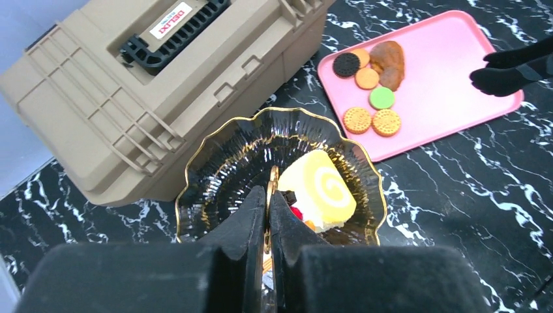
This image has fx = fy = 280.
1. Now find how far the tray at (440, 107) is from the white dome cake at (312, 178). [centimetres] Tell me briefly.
I get 41.1 cm.
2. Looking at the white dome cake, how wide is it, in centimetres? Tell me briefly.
The white dome cake: about 5.5 cm.
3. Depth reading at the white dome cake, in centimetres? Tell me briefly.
Its depth is about 20.2 cm.
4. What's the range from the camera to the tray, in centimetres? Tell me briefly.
Approximately 49.4 cm.
